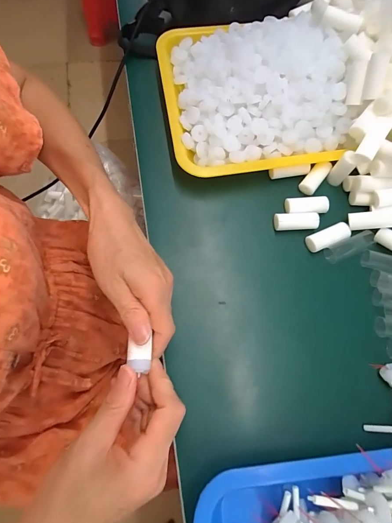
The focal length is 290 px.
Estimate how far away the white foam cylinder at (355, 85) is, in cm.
37.1
